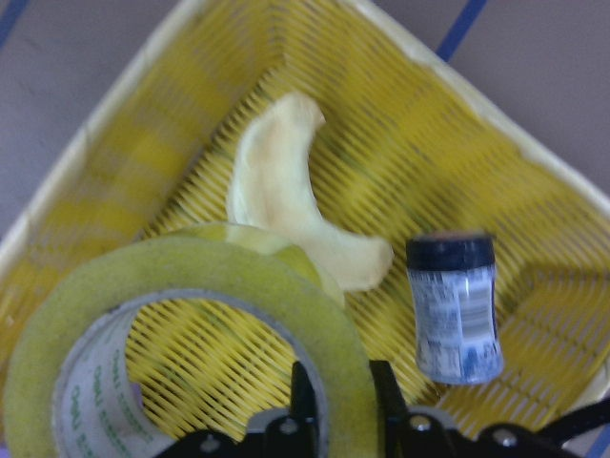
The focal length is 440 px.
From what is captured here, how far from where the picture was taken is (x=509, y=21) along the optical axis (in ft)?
0.889

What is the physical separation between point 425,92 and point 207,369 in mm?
205

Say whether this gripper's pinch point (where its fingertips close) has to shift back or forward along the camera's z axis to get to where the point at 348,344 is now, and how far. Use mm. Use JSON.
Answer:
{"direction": "back", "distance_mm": 33}

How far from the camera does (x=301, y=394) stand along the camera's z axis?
13.3 cm

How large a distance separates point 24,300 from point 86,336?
0.451 ft

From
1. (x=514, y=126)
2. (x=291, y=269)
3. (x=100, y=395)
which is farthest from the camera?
(x=514, y=126)

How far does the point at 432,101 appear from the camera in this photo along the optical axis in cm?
22.7

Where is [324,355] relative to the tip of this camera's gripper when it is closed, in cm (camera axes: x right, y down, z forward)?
(-0.7, -2.2, -3.4)

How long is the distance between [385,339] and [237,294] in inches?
7.10

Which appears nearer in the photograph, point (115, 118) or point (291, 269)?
point (291, 269)

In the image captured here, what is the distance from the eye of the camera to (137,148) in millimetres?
233

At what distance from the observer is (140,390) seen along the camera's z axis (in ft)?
0.895

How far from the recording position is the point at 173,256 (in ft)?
0.402

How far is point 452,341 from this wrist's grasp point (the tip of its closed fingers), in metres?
0.096

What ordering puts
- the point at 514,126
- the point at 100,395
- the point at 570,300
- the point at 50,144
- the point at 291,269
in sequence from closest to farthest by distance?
the point at 291,269
the point at 100,395
the point at 514,126
the point at 570,300
the point at 50,144

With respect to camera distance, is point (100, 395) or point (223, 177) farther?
point (223, 177)

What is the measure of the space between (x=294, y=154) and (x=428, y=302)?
0.107m

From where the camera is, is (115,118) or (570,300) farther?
(570,300)

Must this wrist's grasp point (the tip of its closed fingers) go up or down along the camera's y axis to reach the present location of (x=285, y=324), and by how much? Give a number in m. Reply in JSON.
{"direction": "up", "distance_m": 0.031}

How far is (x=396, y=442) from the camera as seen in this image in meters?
0.115

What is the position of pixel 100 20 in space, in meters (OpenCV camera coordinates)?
(-0.125, -0.128, 0.268)

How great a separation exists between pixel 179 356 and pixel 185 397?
26mm

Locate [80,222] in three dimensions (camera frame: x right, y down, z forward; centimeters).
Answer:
(-11.8, -0.4, 23.2)

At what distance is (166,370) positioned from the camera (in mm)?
276

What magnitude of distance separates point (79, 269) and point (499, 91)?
25.7 cm

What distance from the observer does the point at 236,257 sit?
0.407ft

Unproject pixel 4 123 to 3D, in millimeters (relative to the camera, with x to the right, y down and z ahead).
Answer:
(-188, -67, 274)
